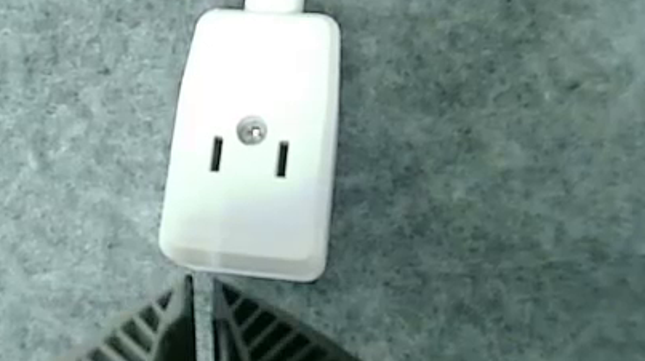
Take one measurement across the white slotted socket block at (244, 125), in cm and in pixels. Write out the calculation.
Actual span: about 3.0 cm
Edges: (174, 118), (337, 136)
Span in the image = sqrt((337 - 174)^2 + (136 - 118)^2) = 164 px
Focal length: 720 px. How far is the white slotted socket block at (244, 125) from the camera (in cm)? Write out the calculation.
Depth = focal length * actual span / span in the image = 720 * 3.0 / 164 = 13.2 cm
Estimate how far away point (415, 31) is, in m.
0.149
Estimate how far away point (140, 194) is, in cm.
15.4
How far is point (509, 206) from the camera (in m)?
0.144
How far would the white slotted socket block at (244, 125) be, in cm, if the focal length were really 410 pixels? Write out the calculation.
Depth = focal length * actual span / span in the image = 410 * 3.0 / 164 = 7.5 cm
